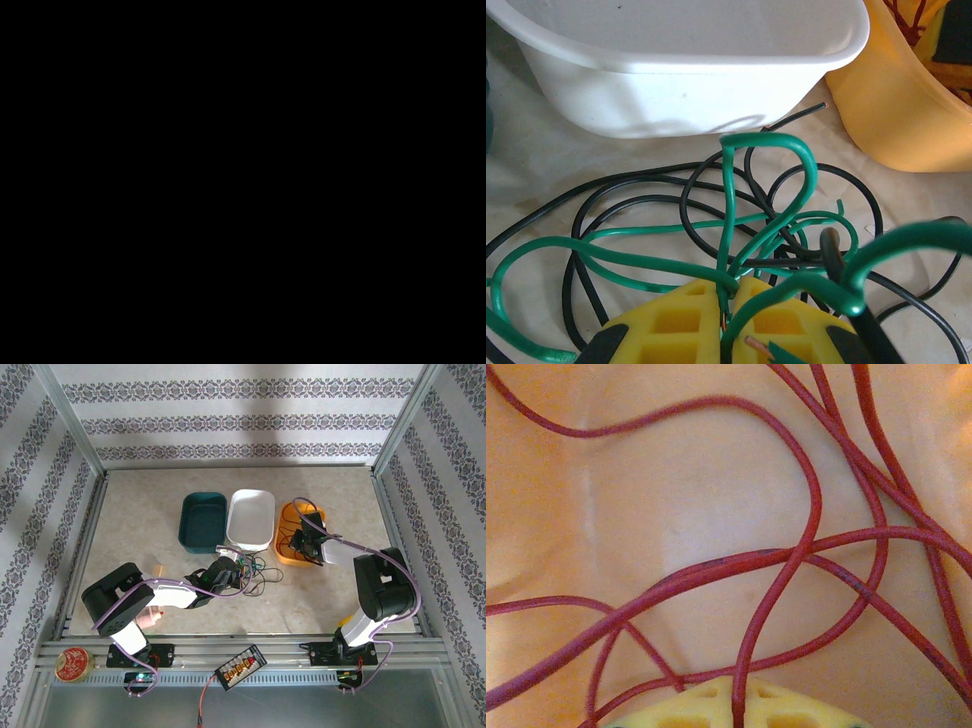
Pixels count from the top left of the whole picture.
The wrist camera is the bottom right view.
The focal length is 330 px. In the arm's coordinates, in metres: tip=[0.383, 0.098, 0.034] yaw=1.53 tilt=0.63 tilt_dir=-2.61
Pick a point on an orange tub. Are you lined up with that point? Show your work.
Orange tub: pixel (635, 506)
Where the gripper would land if lowered straight down: (756, 678)
Offset right in the picture ~ -0.050 m
Offset up in the picture ~ 0.062 m
Picture right, in the arm's axes = (cos(yaw), sin(yaw)) = (cos(1.53), sin(1.53)) = (0.041, 0.999)
Picture up, in the arm's axes = (-sin(yaw), cos(yaw)) = (-0.999, 0.041)
Move = offset right * picture right + offset up * picture up = -0.050 * (0.041, 0.999) + 0.062 * (-0.999, 0.041) = (-0.064, -0.047) m
Target = tip + move = (0.383, 0.098) + (-0.064, -0.047) = (0.319, 0.051) m
Distance to move = sqrt((-0.064)**2 + (-0.047)**2) = 0.079 m
Lined up (within 0.02 m)? 0.079 >= 0.02, so no
